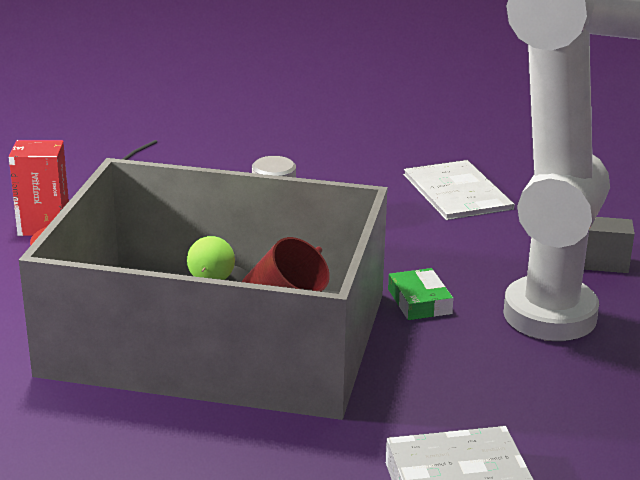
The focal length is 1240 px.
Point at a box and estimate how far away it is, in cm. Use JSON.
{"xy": [420, 294], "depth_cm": 170.6}
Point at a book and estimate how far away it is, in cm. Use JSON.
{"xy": [458, 190], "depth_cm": 203.1}
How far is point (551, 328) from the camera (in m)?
1.64
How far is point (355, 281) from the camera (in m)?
1.47
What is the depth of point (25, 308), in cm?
151.8
